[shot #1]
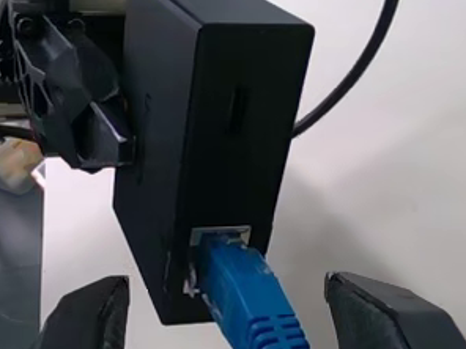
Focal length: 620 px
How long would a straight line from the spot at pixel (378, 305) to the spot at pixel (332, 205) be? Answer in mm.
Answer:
220 mm
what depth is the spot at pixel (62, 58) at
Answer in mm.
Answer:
142 mm
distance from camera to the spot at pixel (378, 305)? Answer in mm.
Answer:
82 mm
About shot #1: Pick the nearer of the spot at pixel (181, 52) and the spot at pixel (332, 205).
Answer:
the spot at pixel (181, 52)
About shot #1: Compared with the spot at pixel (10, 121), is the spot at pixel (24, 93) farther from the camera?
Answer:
no
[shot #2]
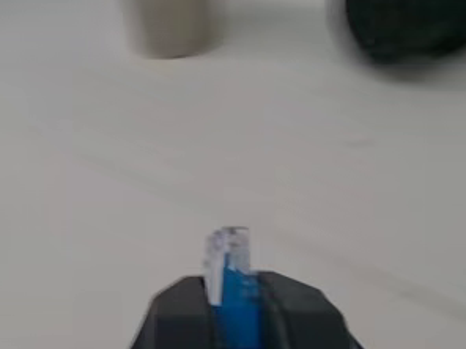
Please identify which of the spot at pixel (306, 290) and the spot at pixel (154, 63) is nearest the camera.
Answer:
the spot at pixel (306, 290)
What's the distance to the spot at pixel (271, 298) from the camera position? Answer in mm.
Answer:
82 mm
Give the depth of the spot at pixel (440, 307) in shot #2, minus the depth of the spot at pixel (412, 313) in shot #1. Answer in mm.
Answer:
126 mm
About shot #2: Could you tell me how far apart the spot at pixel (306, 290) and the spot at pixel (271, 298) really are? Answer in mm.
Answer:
6 mm
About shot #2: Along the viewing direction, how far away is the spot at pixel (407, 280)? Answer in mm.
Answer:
213 mm
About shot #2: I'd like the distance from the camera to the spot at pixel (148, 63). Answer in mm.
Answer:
338 mm
